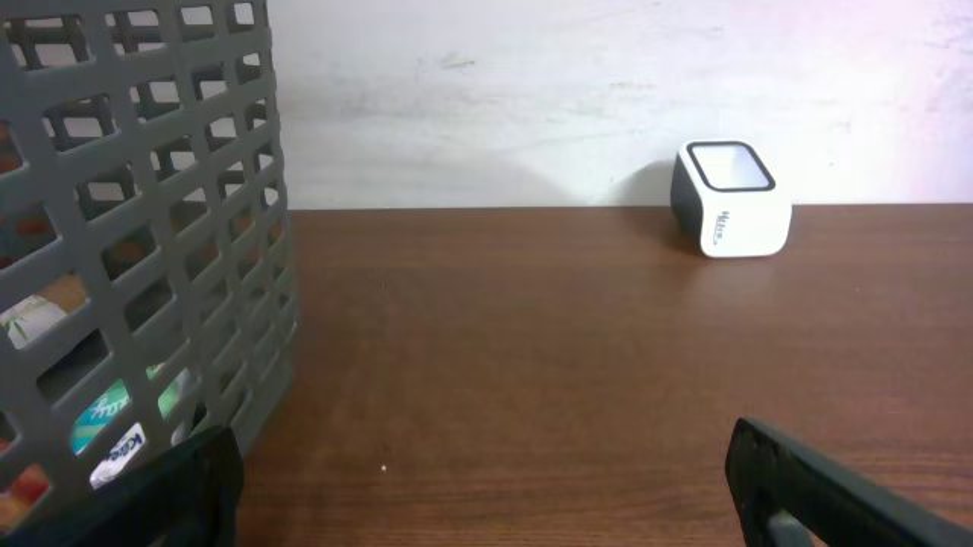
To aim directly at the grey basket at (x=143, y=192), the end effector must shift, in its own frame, up.
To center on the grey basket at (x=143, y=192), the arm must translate left.
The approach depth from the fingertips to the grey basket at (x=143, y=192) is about 3.9 in.
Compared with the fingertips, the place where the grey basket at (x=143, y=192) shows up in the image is higher.
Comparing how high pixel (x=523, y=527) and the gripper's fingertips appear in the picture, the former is lower.
